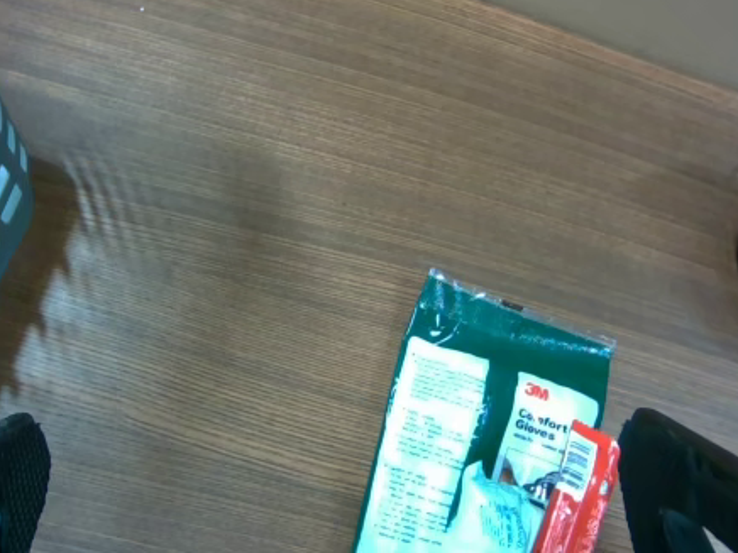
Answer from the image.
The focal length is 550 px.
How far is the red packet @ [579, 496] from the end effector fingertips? 29.4 cm
